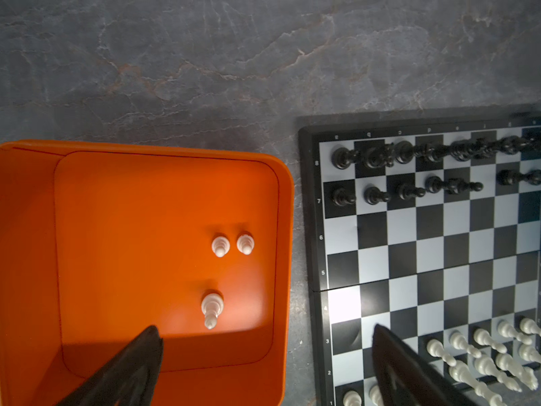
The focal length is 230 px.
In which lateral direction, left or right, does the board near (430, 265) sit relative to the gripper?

For the board near (430, 265), it's right.

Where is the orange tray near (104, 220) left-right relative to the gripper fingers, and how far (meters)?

0.134 m to the left or so.

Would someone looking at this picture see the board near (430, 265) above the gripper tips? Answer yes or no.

Yes.

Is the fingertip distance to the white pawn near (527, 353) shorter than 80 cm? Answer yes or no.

Yes.

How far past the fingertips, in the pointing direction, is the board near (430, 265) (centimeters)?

About 11.7 cm, forward only.

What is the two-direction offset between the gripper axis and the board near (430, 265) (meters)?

Go 0.168 m to the right and 0.066 m down.

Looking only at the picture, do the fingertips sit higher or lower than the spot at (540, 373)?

The fingertips are higher in the picture.

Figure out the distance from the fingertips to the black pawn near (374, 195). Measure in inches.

Approximately 6.1 in.

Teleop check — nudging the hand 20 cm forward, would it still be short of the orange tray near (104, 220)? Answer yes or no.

No.

